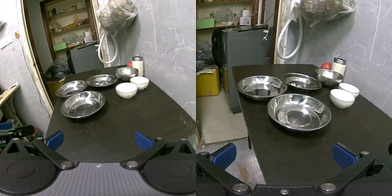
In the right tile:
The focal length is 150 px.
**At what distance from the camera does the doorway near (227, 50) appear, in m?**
1.201 metres

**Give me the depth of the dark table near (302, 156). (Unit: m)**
0.288 metres

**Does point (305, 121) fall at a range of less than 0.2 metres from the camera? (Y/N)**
N

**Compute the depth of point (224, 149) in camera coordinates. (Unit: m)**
0.107 metres

